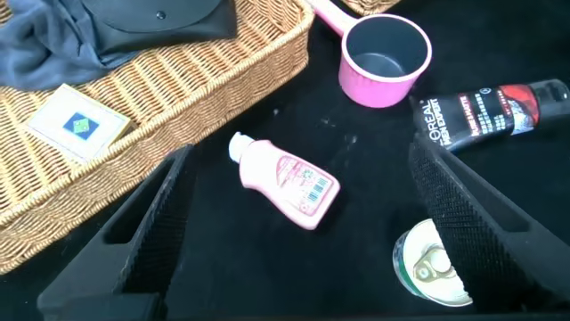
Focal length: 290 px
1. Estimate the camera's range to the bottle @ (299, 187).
About 25.7 cm.
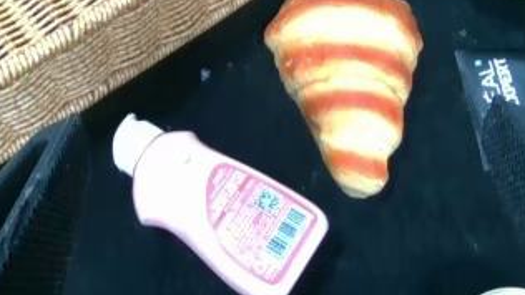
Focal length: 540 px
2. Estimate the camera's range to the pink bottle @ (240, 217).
About 24.9 cm.
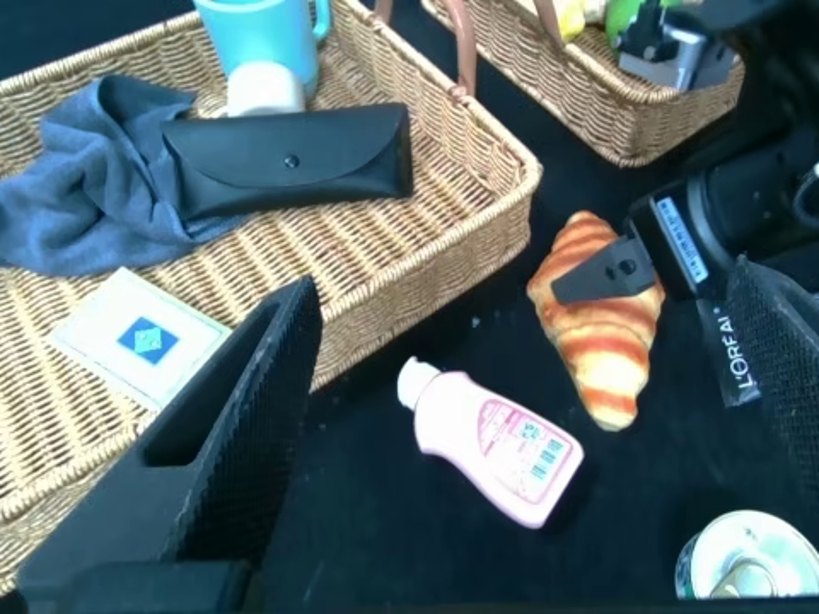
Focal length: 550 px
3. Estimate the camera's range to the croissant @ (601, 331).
About 32.3 cm.
